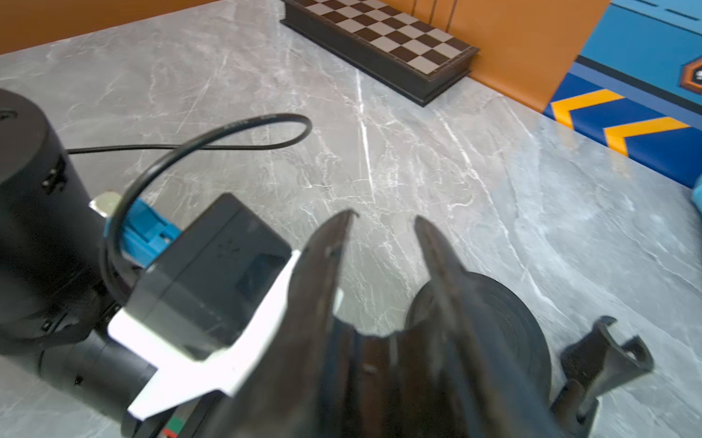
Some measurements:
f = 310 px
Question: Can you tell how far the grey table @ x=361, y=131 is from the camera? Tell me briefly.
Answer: The depth of the grey table @ x=361, y=131 is 0.396m.

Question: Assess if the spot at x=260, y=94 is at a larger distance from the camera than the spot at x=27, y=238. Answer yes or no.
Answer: yes

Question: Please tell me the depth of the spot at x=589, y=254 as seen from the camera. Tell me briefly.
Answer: The range from the camera to the spot at x=589, y=254 is 0.317m.

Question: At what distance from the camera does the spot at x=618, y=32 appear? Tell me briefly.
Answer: Seen from the camera, the spot at x=618, y=32 lies at a depth of 0.386m.

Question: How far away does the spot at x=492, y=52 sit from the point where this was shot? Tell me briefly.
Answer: Looking through the camera, the spot at x=492, y=52 is about 0.497m away.

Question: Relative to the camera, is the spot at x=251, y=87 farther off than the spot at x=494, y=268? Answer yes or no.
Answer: yes

